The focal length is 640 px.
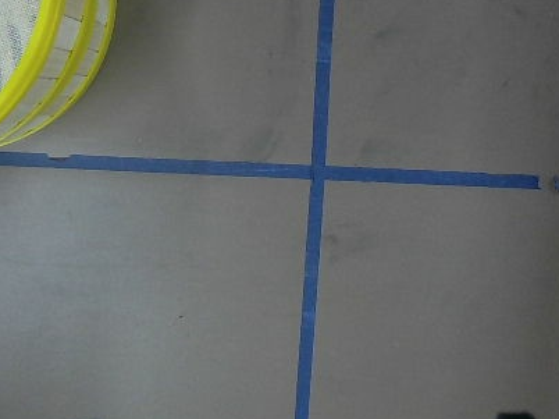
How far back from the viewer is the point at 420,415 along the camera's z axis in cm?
48.4

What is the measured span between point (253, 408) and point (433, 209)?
0.641ft

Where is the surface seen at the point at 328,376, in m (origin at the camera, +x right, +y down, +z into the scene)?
(0.036, 0.122, 0.477)

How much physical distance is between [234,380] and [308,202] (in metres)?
0.143

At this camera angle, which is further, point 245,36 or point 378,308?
point 378,308

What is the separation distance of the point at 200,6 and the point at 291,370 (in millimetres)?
267

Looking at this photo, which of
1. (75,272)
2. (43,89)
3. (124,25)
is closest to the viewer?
(43,89)

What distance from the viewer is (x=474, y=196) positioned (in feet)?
1.496

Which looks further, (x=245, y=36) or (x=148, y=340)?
(x=148, y=340)

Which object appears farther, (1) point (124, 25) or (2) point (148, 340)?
(2) point (148, 340)

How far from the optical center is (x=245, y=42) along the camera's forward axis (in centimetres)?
43.3

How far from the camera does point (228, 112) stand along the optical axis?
0.441 metres

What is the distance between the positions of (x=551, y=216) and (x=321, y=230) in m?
0.161

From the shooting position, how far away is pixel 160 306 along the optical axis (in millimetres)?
464

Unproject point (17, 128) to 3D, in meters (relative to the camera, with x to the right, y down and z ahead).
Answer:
(-0.150, -0.046, 0.360)

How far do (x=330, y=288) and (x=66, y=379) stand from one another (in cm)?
20.5

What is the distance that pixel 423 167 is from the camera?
1.481ft

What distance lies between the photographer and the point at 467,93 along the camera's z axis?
1.454 feet

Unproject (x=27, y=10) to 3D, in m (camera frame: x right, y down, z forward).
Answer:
(-0.137, -0.108, 0.340)

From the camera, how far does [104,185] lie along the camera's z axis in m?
0.448

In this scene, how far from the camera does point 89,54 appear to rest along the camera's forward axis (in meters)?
0.387

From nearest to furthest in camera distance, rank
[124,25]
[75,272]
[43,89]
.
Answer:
[43,89] → [124,25] → [75,272]

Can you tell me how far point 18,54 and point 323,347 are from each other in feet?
0.934
